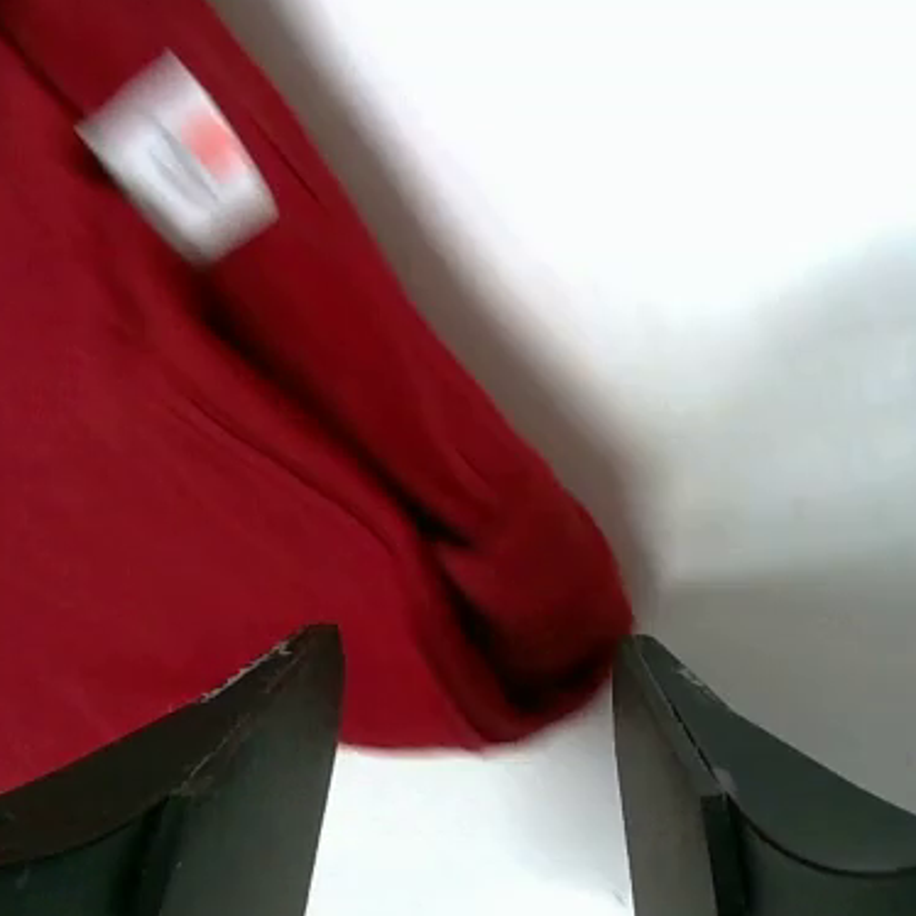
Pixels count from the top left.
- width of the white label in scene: 3.2 cm
